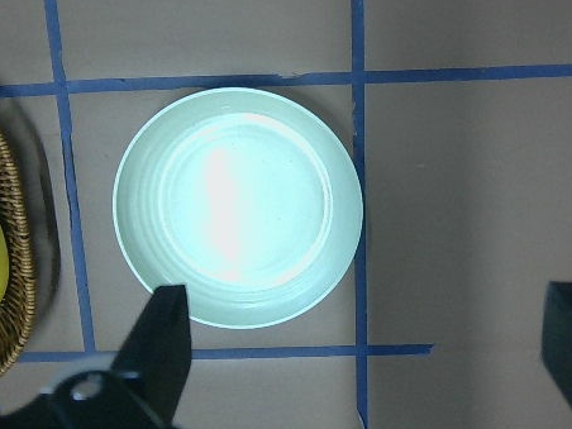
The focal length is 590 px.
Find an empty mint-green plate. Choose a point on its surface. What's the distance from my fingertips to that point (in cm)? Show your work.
Where the fingertips would meet: pixel (365, 300), depth ≈ 15.9 cm
Empty mint-green plate: pixel (239, 206), depth ≈ 48.8 cm
Forward = object depth − fingertip depth = 48.8 − 15.9 = 32.9 cm
Right of the fingertips ≈ -8.0 cm
Down from the fingertips ≈ 0.2 cm
Straight-line distance = √(forward² + right² + down²) = √(32.9² + (-8.0)² + 0.2²) = 33.9 cm
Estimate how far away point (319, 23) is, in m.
0.464
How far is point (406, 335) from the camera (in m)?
0.517
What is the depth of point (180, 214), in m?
0.488
